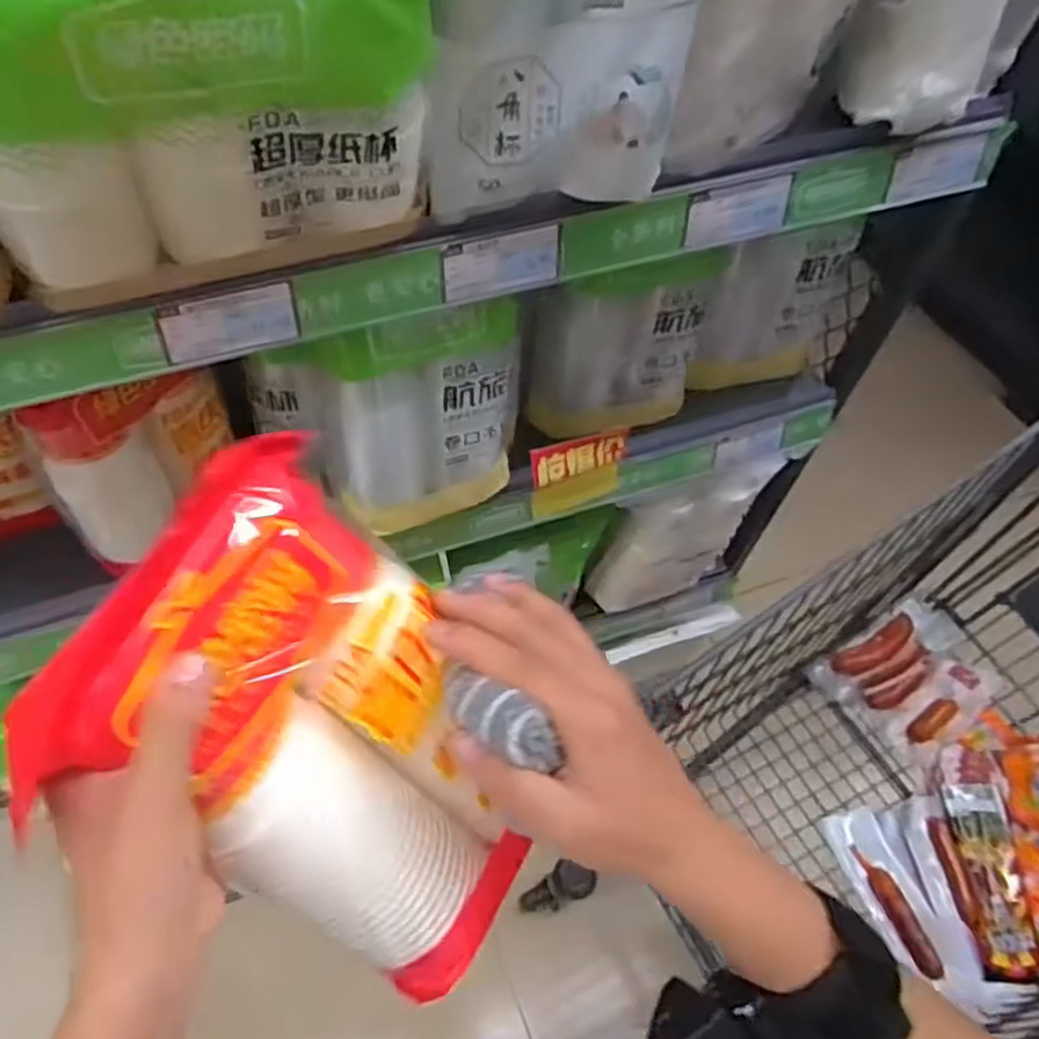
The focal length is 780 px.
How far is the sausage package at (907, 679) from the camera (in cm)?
97.0
